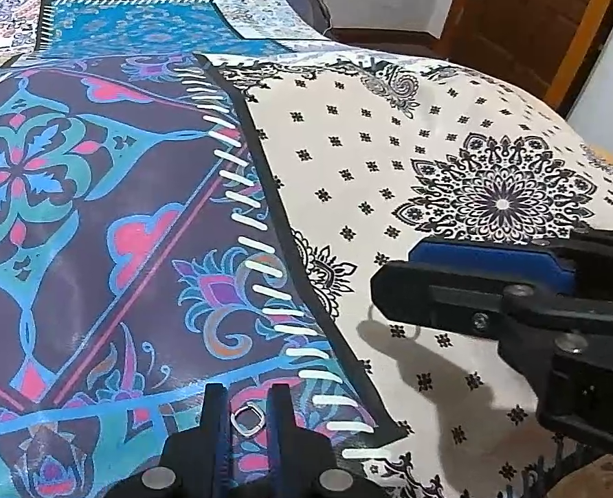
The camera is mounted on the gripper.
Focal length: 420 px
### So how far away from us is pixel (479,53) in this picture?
175.4 centimeters

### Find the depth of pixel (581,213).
17.4 centimeters

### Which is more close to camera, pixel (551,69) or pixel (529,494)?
pixel (529,494)

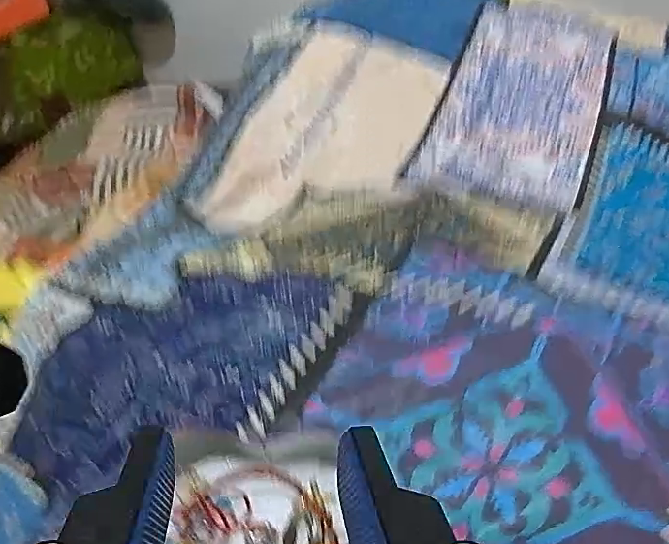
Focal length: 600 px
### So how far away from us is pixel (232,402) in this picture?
29.6 centimeters

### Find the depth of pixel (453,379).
28.0 centimeters

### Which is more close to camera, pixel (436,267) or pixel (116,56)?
pixel (436,267)

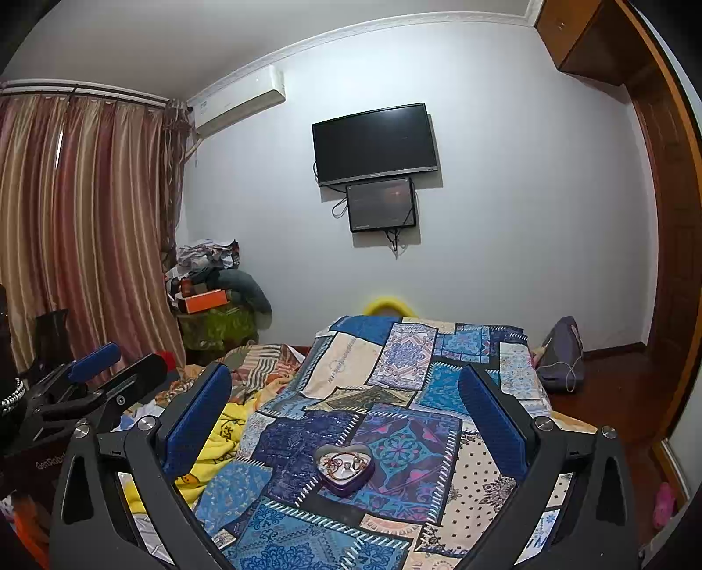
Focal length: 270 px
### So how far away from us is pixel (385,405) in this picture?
56.3 centimeters

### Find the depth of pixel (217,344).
164.1 centimeters

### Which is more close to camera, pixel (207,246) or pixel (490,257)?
pixel (490,257)

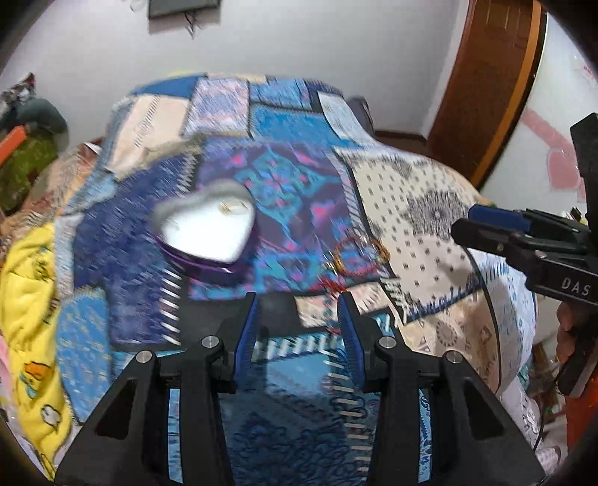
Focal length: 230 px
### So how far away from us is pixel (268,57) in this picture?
105.9 centimeters

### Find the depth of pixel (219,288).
18.0 centimeters

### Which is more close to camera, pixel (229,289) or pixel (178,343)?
pixel (178,343)

